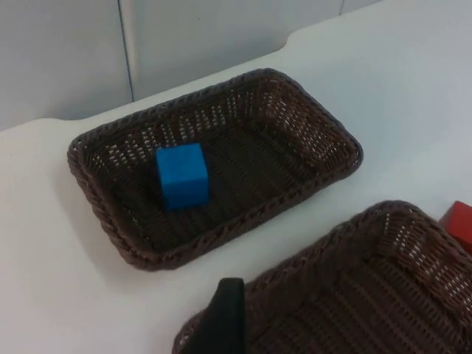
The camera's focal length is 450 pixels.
* **the blue cube aperture needed (meters):** 0.050
* **range to the blue cube (meters):** 0.471
